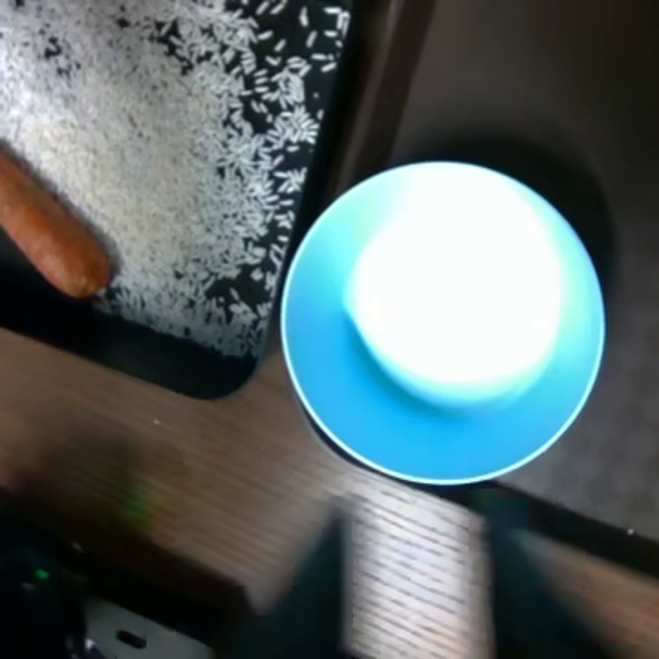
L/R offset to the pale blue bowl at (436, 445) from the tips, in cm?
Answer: 1.3 cm right
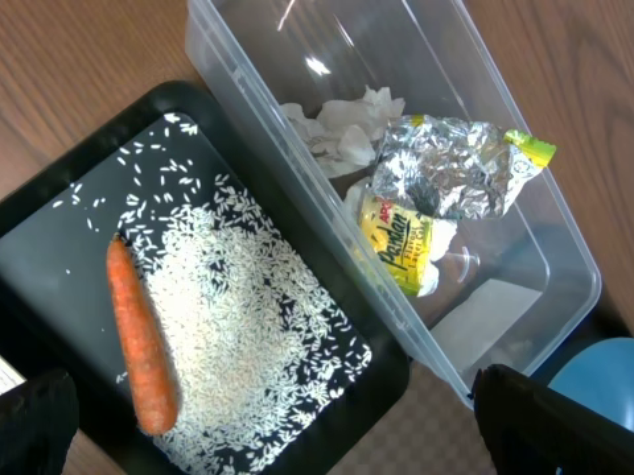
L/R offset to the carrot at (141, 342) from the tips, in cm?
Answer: 8.3 cm left
